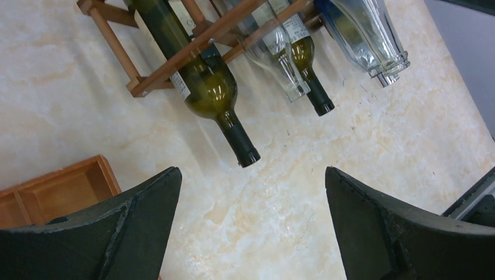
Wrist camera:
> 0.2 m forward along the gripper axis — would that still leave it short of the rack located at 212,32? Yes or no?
No
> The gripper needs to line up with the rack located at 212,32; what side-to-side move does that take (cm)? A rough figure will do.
4 cm to the left
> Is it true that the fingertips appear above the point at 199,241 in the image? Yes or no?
Yes
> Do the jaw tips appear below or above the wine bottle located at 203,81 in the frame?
Below
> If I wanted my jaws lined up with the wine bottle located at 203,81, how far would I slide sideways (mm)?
60 mm to the left
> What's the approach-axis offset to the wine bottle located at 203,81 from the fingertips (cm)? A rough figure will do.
17 cm
